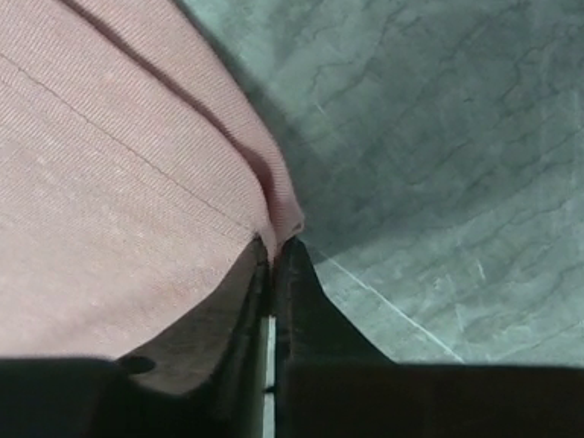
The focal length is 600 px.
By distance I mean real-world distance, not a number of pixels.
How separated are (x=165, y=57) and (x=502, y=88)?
0.220ft

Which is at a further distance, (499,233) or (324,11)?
(499,233)

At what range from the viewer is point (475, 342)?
0.542 feet

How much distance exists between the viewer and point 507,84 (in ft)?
0.373

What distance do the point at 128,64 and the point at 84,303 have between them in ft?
0.271

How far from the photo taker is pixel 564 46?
0.107m

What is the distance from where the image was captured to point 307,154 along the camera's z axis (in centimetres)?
13.1

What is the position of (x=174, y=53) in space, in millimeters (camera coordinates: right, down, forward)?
(-23, -33, 117)

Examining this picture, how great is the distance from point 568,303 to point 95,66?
0.126 m

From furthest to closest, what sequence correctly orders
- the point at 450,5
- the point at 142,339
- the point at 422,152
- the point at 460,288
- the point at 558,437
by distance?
the point at 142,339 → the point at 460,288 → the point at 422,152 → the point at 450,5 → the point at 558,437

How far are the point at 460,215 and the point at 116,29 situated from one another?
0.084 meters

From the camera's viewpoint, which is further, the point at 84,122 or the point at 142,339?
the point at 142,339

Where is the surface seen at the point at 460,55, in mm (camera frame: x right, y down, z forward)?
(32, -31, 111)

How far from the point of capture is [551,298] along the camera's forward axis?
5.92 inches

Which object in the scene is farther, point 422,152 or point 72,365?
point 422,152

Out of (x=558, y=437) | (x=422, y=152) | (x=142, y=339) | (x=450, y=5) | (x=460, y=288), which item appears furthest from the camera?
(x=142, y=339)

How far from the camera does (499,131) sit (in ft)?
0.396

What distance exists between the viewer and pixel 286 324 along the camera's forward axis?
0.095m

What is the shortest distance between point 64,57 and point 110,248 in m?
0.055

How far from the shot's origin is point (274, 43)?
114 mm

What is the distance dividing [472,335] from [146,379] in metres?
0.114

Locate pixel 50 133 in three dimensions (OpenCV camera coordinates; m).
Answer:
(-0.054, -0.019, 0.134)

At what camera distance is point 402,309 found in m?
0.160
